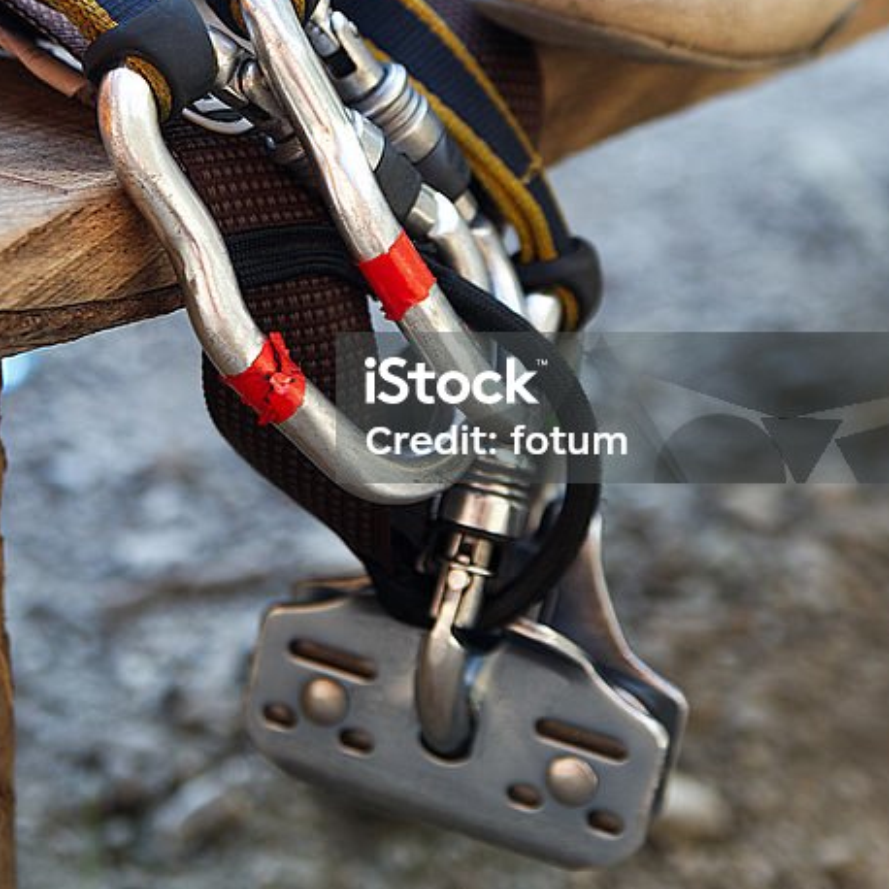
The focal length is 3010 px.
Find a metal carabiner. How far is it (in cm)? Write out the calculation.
Location: (235, 321)
Edges: (101, 78), (391, 503)
Size in pixels = √((391 - 101)² + (503 - 78)²) = 515 px
Actual size ≈ 10.7 cm
Distance = focal length × actual size / size in pixels = 3010 × 10.7 / 515 = 62.5 cm
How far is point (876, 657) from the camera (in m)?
1.055
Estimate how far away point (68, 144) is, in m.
0.670
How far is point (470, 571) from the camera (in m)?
0.690
